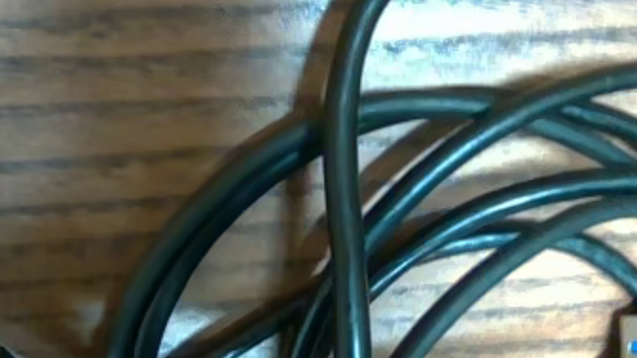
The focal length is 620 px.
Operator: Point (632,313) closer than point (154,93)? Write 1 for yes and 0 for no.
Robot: 0
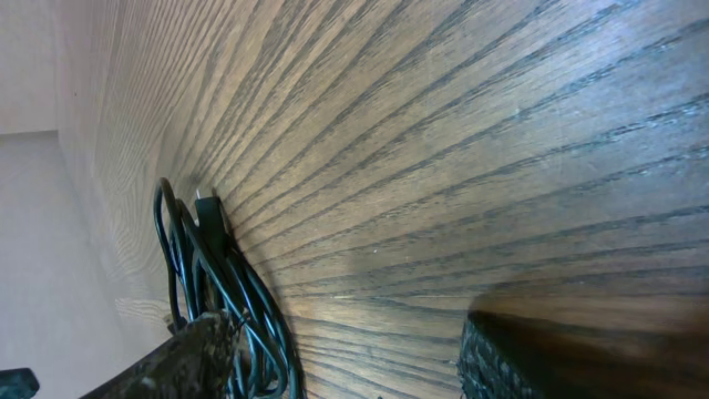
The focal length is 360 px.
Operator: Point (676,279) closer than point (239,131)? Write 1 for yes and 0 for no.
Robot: 1
